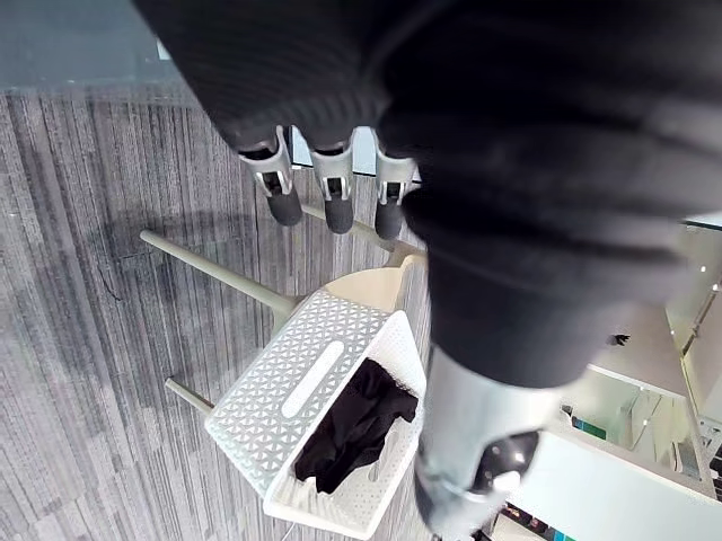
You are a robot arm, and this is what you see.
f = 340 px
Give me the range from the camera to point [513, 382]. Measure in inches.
Approx. 3.3 in
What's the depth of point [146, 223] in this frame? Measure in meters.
Approx. 0.642 m
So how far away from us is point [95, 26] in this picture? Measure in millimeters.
Approx. 281 mm
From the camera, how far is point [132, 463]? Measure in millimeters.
Approx. 773 mm
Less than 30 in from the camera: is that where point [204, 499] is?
No
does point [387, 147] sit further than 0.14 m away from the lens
No
